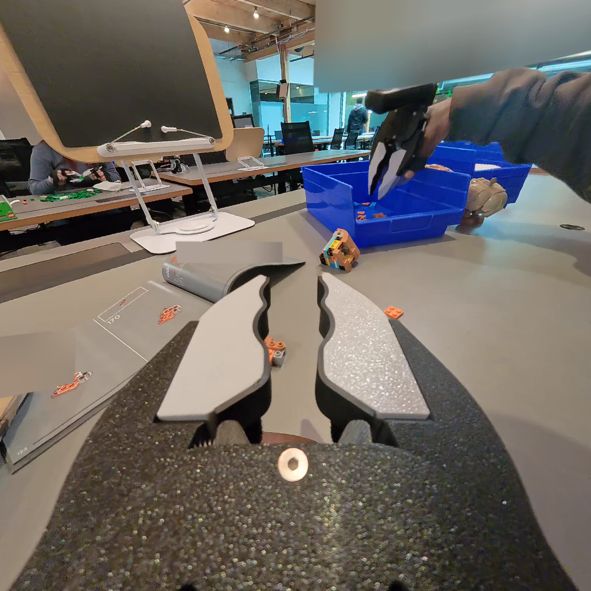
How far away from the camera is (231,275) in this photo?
0.281 m

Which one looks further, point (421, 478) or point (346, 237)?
point (346, 237)

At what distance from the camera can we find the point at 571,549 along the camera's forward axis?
4.79 inches

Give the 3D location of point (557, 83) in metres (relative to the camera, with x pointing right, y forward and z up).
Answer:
(0.361, 0.341, 0.291)

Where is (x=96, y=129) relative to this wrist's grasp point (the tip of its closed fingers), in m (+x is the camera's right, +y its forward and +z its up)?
(-0.330, 0.267, 0.266)

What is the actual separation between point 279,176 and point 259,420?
2327mm

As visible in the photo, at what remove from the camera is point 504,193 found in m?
0.455

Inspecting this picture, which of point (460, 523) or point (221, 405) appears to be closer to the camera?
point (460, 523)

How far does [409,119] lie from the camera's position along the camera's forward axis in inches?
16.29

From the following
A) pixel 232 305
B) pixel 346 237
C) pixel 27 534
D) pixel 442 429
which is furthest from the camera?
pixel 346 237

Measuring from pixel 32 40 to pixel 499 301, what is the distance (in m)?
0.719

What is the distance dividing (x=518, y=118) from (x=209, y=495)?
568 mm

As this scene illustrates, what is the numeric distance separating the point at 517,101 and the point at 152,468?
573 mm

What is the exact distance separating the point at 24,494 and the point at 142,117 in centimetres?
54.7

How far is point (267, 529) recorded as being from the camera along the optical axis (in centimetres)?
4.2

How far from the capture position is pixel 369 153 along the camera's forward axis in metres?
2.889

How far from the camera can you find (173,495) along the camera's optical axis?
0.045 meters

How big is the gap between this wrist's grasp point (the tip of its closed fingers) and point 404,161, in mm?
415

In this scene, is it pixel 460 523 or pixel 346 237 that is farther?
pixel 346 237

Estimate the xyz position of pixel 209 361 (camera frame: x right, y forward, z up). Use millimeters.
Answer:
(-27, 77, -21)

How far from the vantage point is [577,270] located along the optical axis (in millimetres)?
344

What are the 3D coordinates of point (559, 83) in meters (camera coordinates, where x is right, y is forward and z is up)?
(0.363, 0.341, 0.292)

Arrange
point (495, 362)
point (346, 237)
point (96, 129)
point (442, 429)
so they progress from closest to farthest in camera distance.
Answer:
point (442, 429) < point (495, 362) < point (346, 237) < point (96, 129)

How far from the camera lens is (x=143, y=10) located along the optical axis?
43.3 cm

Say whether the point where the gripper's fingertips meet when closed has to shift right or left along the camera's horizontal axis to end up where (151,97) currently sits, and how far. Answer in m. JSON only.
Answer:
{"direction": "left", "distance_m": 0.263}

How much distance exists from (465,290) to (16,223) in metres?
1.761

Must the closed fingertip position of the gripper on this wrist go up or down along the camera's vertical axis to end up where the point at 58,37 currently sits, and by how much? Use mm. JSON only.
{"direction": "up", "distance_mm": 375}
